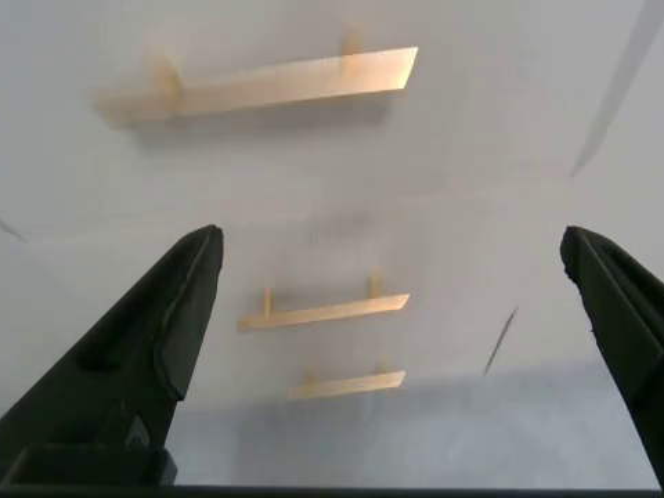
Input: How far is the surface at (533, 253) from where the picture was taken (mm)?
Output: It's roughly 443 millimetres from the lens.
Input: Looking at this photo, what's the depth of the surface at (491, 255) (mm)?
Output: Depth: 438 millimetres.
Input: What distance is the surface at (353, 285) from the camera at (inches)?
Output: 18.2 inches.
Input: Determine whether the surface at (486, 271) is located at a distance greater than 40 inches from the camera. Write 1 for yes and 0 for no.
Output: 0
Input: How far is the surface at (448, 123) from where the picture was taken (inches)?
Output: That's 11.8 inches.
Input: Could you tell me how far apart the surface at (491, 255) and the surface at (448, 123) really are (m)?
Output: Looks like 0.184 metres.
